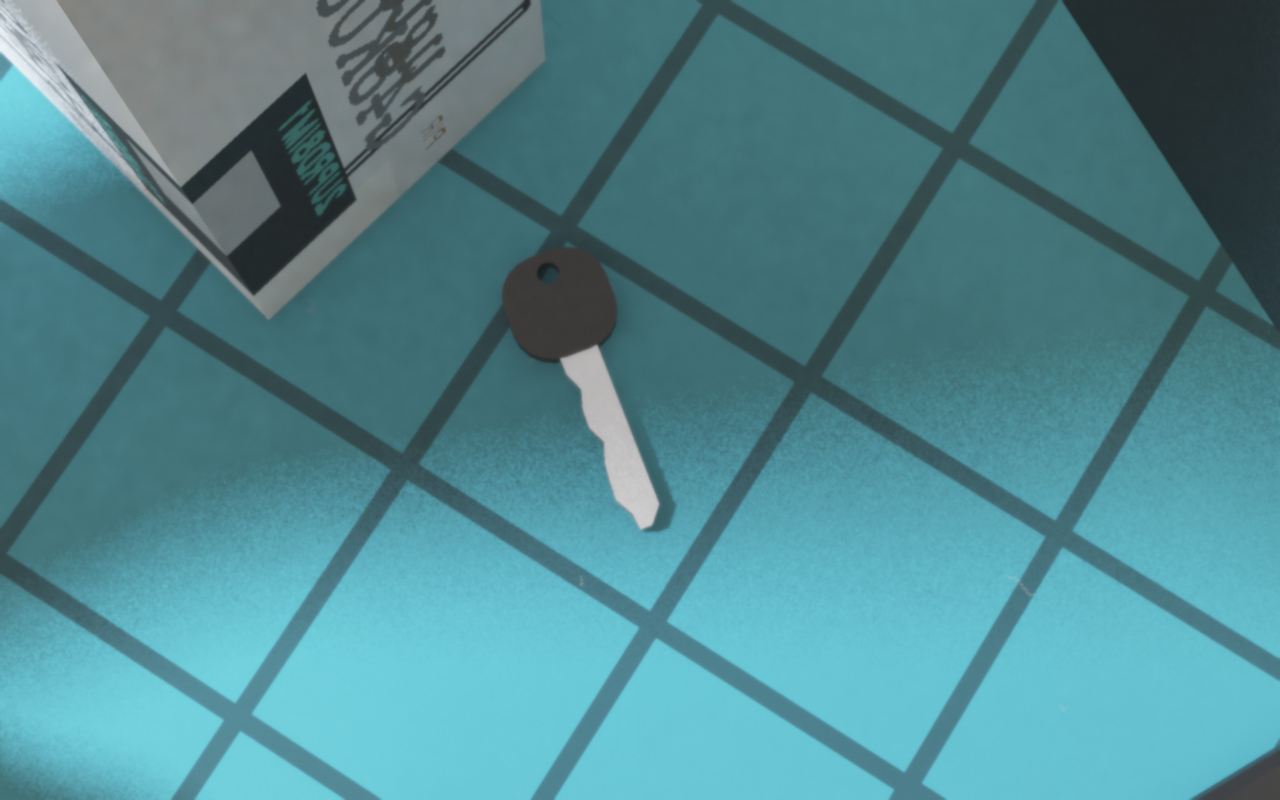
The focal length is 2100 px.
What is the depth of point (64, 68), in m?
0.300
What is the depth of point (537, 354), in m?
0.374
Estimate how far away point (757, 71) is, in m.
0.389
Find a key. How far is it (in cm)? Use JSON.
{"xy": [575, 341], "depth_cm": 37.4}
